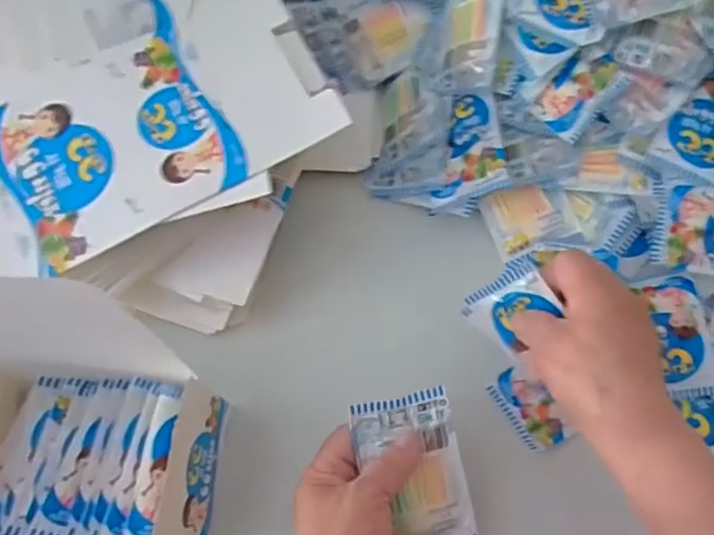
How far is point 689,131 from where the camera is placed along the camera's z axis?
0.444m

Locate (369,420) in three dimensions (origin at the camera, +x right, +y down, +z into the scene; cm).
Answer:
(0.9, 9.5, 38.1)

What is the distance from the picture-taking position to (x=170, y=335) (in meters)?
0.494

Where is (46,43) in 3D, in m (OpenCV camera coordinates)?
(-0.215, -0.154, 0.517)

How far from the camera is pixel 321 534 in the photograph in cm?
32.1

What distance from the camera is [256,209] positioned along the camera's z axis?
48.1cm

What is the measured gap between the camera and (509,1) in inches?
19.11

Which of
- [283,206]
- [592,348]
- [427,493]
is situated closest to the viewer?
[592,348]

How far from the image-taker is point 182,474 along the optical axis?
38.5 centimetres

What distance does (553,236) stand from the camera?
477 mm

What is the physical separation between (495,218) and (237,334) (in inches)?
8.86

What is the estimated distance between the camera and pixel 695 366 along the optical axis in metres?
0.408

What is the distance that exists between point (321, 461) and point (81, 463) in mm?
155

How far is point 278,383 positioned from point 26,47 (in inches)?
12.00

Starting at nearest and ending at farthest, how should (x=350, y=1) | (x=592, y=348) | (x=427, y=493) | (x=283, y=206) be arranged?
1. (x=592, y=348)
2. (x=427, y=493)
3. (x=283, y=206)
4. (x=350, y=1)

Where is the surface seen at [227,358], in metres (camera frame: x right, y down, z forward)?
(-0.101, 0.077, 0.522)

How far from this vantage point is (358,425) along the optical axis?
38.2 cm

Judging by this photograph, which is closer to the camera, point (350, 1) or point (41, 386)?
point (41, 386)

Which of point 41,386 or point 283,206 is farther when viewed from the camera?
point 283,206

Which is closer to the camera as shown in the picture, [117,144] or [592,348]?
[592,348]

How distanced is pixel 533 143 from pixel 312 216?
0.182 meters

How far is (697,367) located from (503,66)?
0.889 feet

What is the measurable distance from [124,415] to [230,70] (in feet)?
0.809
